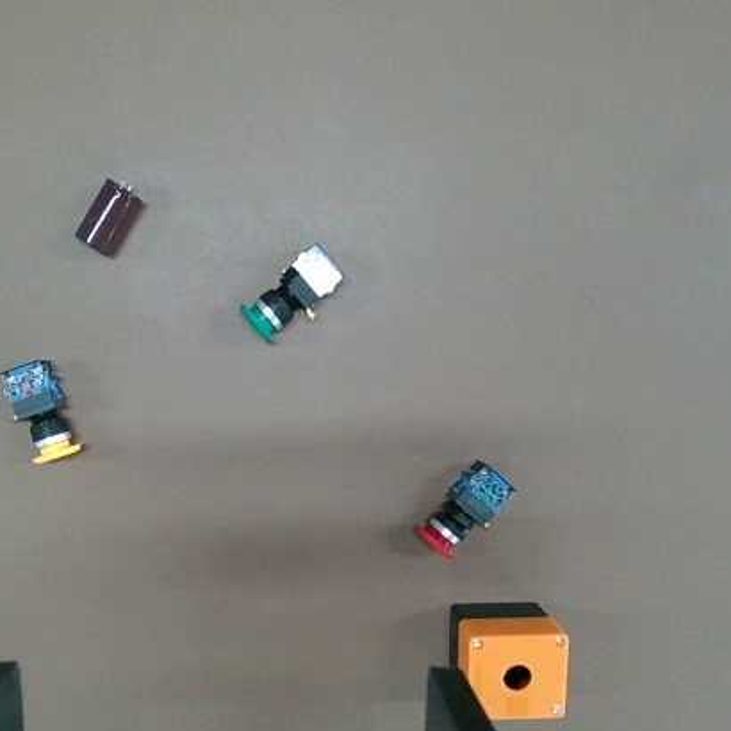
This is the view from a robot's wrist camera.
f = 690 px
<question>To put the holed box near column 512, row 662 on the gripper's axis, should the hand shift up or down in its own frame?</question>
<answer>Down.</answer>
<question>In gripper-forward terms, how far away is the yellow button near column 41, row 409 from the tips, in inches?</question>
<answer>15.0 in.</answer>
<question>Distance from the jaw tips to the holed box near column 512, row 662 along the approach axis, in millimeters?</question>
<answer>351 mm.</answer>
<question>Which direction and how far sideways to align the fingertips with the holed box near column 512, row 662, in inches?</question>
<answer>7.8 in to the right.</answer>
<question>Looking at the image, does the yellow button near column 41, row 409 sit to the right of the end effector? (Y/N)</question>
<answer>N.</answer>
